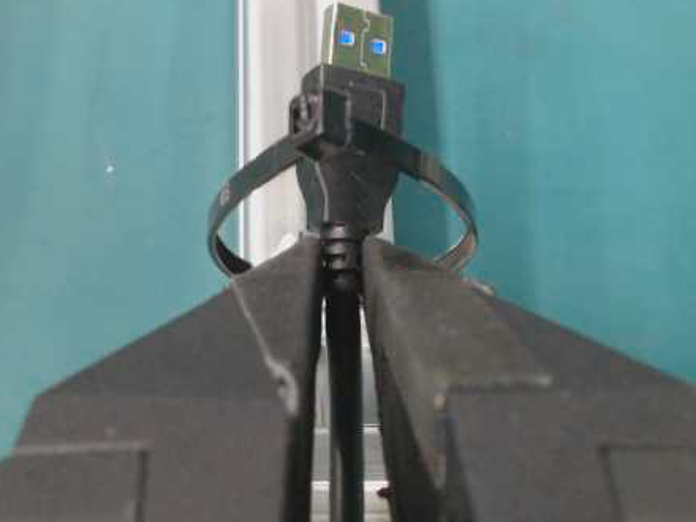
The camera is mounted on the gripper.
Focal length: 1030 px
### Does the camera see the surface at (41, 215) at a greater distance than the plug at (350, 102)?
Yep.

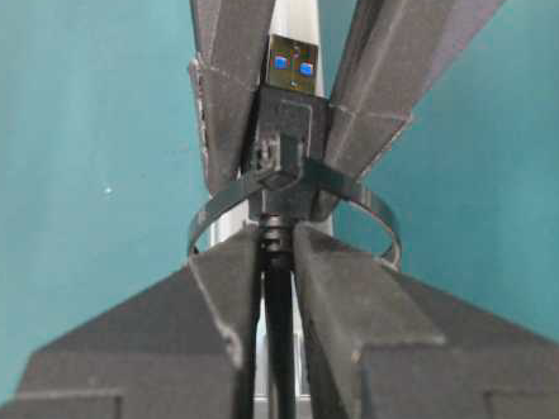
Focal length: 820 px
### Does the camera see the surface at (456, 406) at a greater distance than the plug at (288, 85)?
Nope.

